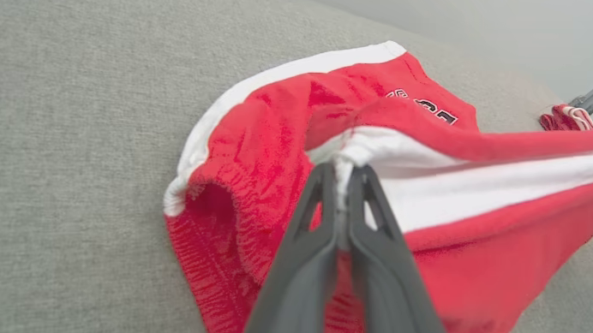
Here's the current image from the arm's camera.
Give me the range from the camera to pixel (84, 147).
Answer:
21.1 centimeters
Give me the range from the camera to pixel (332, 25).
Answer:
40.0 centimeters
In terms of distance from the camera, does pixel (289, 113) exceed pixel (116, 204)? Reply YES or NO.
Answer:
YES
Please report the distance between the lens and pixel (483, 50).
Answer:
91.4 centimeters
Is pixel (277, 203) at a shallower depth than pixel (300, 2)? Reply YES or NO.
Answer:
YES
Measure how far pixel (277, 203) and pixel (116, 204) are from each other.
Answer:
7.3 centimeters
